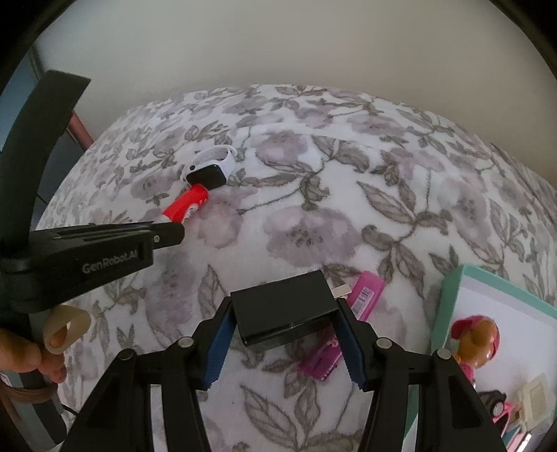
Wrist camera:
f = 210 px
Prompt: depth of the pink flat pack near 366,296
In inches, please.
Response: 5.2in

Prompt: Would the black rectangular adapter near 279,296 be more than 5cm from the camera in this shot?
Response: yes

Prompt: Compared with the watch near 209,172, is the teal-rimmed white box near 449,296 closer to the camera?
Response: yes

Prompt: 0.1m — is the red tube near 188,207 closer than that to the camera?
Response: no

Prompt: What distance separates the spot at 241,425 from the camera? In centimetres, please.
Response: 11.0cm

